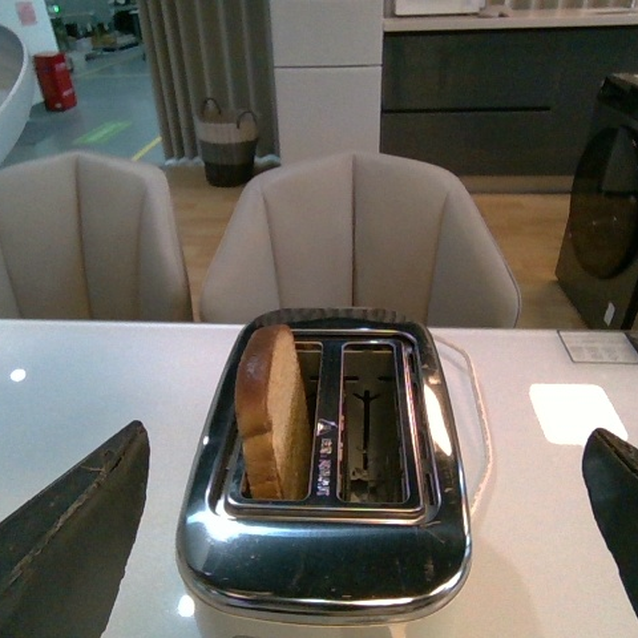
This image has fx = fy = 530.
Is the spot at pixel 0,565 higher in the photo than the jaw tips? no
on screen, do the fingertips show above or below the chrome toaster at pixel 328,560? above
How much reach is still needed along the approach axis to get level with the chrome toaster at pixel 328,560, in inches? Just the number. 3.4
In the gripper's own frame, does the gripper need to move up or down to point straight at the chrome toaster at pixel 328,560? down
